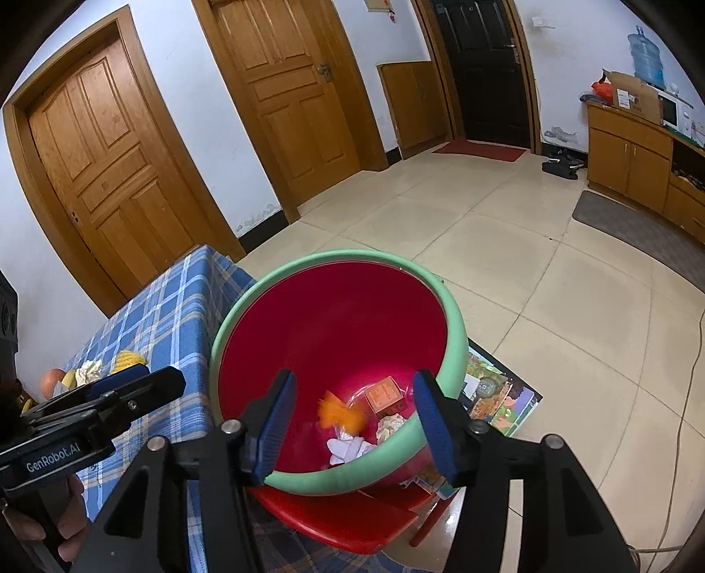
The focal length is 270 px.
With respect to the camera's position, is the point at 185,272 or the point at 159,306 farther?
the point at 185,272

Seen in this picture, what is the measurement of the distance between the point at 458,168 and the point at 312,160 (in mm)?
1101

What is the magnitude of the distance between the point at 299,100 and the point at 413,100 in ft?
3.318

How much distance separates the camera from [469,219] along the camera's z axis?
3.971ft

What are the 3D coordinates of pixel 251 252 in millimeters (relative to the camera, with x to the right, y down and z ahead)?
(-658, -347, 1644)

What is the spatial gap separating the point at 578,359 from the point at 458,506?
1.757 feet

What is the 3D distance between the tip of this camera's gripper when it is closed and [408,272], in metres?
0.154

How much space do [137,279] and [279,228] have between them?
1.074m

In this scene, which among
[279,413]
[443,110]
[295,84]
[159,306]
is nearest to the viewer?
[279,413]

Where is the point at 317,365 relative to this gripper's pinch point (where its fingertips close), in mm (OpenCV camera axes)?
(-53, 50, 259)

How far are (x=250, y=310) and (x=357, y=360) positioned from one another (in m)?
0.184

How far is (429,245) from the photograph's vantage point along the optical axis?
1.154 metres

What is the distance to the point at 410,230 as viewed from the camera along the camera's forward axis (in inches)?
50.42

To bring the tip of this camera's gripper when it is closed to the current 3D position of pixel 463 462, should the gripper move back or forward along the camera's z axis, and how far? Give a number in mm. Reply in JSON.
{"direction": "back", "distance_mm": 65}

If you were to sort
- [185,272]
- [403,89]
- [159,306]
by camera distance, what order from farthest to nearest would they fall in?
1. [403,89]
2. [185,272]
3. [159,306]

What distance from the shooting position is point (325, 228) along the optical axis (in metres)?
1.551

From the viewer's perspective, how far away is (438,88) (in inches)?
73.58

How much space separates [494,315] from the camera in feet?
2.620

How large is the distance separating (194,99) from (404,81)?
5.495 feet

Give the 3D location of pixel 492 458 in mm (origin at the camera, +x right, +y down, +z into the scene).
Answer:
(39, 42, 59)

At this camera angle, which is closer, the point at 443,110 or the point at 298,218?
the point at 298,218

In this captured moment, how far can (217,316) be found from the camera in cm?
31.5

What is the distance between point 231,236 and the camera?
1527 millimetres

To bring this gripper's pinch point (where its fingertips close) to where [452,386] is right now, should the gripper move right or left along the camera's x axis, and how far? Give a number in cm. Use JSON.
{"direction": "right", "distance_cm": 6.0}

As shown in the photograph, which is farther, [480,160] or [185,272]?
[480,160]

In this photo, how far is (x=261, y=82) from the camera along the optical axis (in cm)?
128.4

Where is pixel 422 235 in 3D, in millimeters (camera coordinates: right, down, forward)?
(328, -336, 1224)
